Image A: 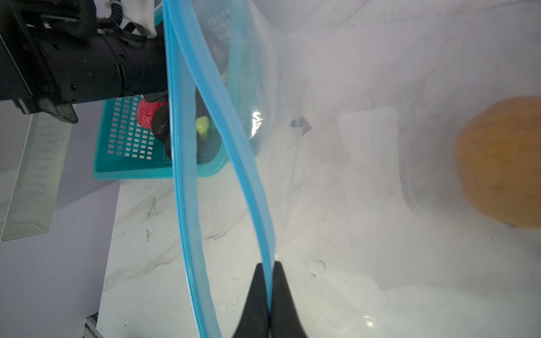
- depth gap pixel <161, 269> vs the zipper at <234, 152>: 30.4 centimeters
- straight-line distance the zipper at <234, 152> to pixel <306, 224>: 19.5 centimeters
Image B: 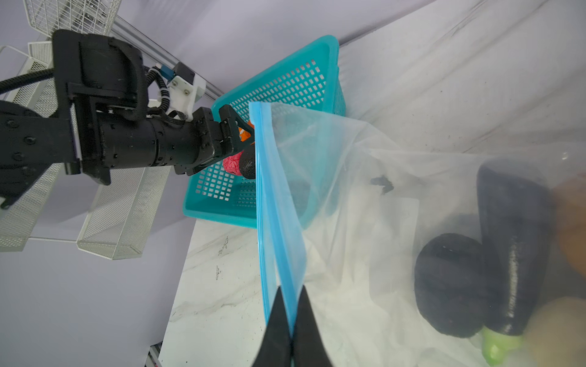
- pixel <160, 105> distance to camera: 25.9 centimeters
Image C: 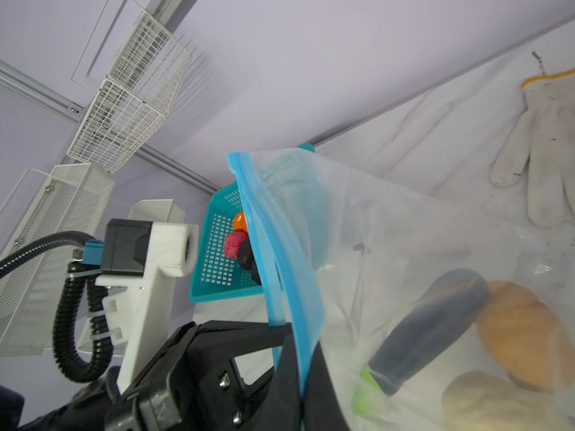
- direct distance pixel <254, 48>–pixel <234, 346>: 47.5 centimeters
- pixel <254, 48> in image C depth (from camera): 44.9 centimeters
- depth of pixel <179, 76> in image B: 28.0 centimeters
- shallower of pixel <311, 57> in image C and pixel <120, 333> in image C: Pixel <120, 333> in image C
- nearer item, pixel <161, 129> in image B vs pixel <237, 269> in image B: Pixel <161, 129> in image B
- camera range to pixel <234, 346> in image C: 14.7 centimeters
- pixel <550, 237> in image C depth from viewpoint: 27.3 centimeters
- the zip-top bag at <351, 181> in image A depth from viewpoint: 22.0 centimeters
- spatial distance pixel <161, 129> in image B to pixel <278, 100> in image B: 24.0 centimeters
